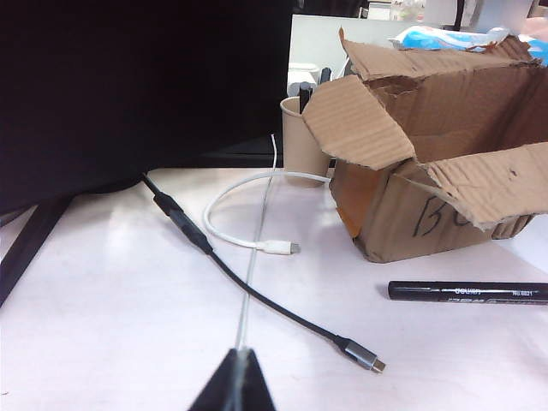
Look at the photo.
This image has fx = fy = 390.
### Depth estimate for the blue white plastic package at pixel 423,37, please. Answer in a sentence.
The blue white plastic package at pixel 423,37 sits about 19.4 inches away.

